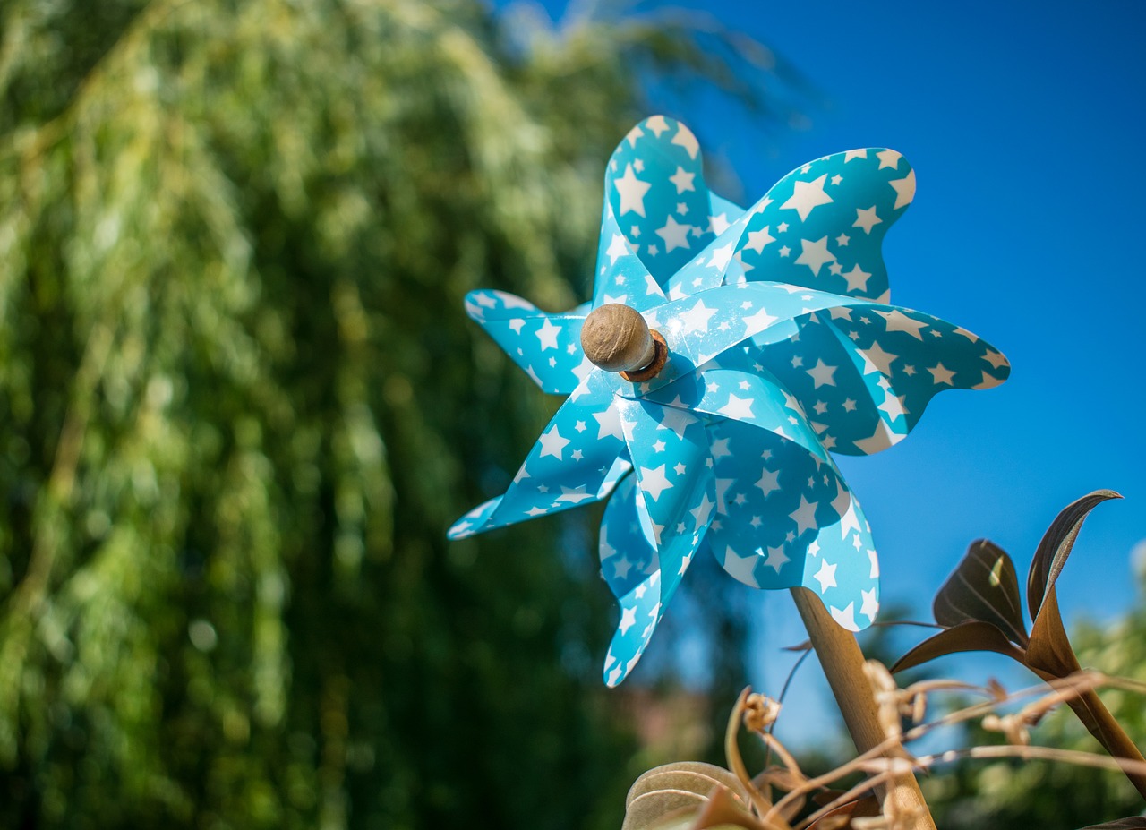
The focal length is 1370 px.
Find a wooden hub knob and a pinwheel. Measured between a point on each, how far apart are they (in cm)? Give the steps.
Wooden hub knob: at (622, 342), depth: about 56.3 cm
Pinwheel: at (729, 377), depth: about 60.2 cm
Difference across the image: about 5.0 cm
Depth difference = 60.2 - 56.3 = 3.9 cm
Total distance = sqrt(difference across the image^2 + depth difference^2) = sqrt(5.0^2 + 3.9^2) = 6.3 cm
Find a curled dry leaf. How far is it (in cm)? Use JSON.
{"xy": [687, 781], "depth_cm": 52.0}
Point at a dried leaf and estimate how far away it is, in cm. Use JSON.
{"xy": [961, 643], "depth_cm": 56.1}
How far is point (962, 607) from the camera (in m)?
0.58
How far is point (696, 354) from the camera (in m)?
0.60
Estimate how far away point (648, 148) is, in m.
0.67
